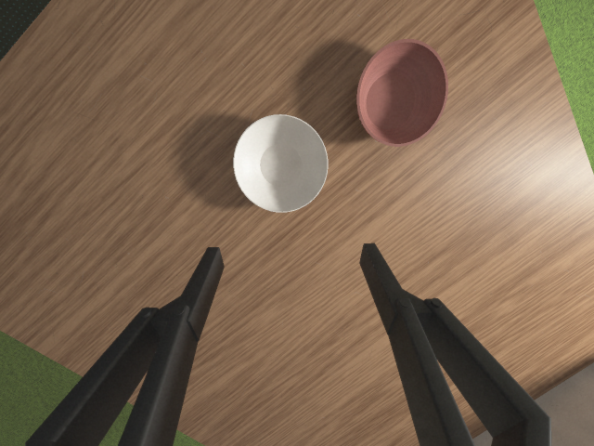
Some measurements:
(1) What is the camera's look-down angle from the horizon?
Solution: around 73°
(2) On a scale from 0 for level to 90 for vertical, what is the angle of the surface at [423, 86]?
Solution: around 48°
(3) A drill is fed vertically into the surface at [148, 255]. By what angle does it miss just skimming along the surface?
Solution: around 90°
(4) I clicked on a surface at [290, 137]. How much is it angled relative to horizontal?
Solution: around 31°
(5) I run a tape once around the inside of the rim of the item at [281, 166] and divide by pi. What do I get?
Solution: around 116 mm
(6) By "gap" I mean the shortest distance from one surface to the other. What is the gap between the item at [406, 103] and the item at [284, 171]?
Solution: around 52 mm
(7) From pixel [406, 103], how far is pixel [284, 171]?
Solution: around 188 mm
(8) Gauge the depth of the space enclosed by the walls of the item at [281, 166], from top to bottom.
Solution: around 30 mm
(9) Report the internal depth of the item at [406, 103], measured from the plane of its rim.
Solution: around 30 mm
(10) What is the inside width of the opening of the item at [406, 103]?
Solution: around 108 mm
